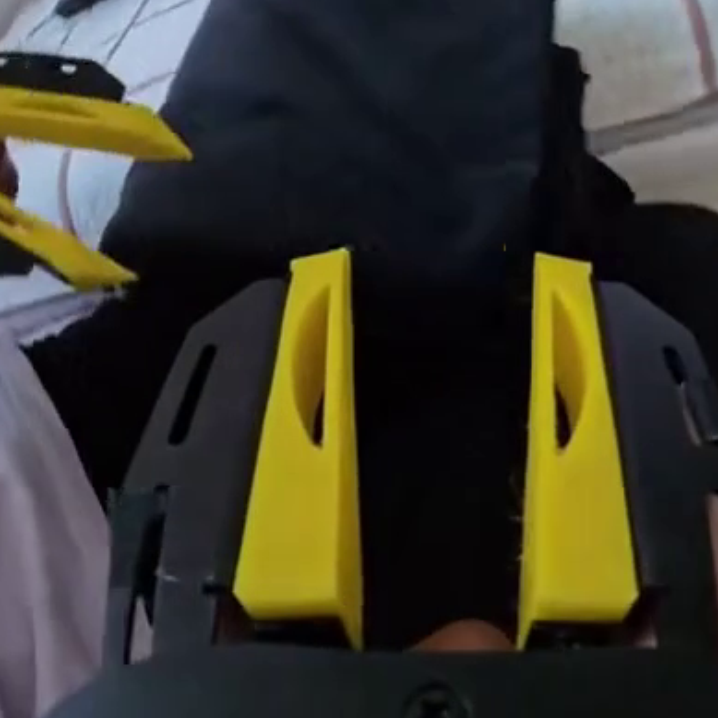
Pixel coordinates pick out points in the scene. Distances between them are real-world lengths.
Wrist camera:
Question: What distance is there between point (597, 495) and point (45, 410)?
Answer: Approx. 26.8 centimeters

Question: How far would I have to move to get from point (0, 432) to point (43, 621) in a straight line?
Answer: Approx. 9.7 centimeters

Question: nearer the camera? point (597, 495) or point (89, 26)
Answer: Point (597, 495)

